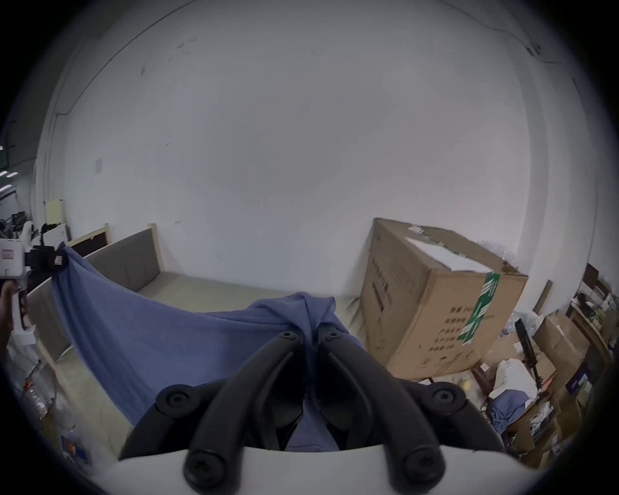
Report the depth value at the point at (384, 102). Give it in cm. Around 72.1 centimeters.
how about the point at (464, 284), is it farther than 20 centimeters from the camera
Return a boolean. True
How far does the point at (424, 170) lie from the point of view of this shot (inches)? Somewhere near 32.7 inches.
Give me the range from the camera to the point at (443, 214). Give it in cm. 90.0 centimeters.
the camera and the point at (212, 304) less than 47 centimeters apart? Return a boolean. False
